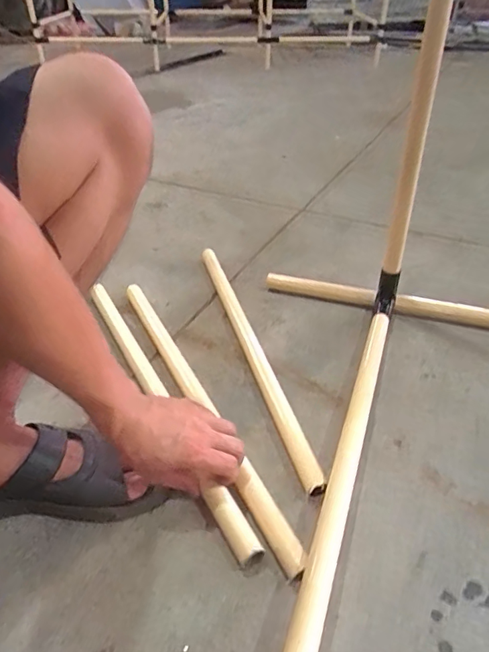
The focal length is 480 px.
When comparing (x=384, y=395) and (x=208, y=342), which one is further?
(x=208, y=342)

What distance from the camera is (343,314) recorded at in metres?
0.839

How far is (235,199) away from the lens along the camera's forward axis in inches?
50.26

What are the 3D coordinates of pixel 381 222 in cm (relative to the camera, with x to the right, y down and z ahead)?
(33.0, -24.9, 114.9)

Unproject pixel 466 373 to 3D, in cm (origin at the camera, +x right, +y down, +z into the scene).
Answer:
(33.6, 7.2, 72.1)

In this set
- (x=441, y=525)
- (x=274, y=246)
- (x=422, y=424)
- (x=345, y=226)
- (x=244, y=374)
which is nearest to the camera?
(x=441, y=525)

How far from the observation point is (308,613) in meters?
0.458

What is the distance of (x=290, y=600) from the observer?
0.467 meters

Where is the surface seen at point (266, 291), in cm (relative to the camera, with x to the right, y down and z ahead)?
(4.1, -6.5, 89.4)

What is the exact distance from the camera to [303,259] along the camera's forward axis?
3.328ft

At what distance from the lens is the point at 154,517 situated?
538mm

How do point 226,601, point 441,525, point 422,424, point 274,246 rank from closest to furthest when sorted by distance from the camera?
point 226,601, point 441,525, point 422,424, point 274,246

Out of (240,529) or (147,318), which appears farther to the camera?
(147,318)

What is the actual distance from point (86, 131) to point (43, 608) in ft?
1.494

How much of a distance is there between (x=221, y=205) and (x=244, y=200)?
68 mm

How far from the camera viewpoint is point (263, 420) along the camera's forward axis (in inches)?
25.27

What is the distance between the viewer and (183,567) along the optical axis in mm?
492

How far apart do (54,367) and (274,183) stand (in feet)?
3.418

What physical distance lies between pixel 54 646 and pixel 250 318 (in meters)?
0.536

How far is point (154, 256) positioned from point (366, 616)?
30.56 inches

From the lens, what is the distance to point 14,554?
1.651ft

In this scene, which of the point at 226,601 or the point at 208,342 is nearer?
the point at 226,601

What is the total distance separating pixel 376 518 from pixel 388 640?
0.123 meters
